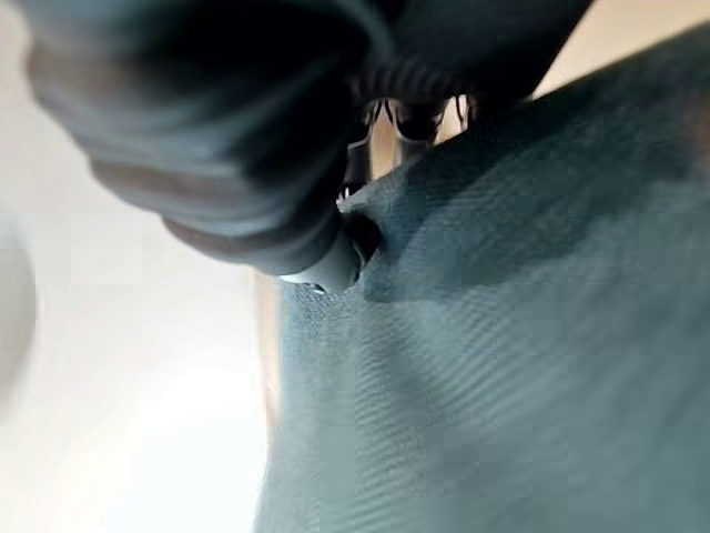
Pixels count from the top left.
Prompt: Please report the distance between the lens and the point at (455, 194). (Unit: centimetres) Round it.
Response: Approximately 9 centimetres.

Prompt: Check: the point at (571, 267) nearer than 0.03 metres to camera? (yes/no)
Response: no

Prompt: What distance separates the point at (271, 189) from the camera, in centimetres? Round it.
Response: Maybe 6 centimetres.

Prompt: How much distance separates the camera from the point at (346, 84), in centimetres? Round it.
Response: The point at (346, 84) sits about 6 centimetres away.

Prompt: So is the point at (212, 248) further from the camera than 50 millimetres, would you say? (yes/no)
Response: yes

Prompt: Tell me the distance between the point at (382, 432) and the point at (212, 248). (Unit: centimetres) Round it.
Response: That's roughly 7 centimetres.

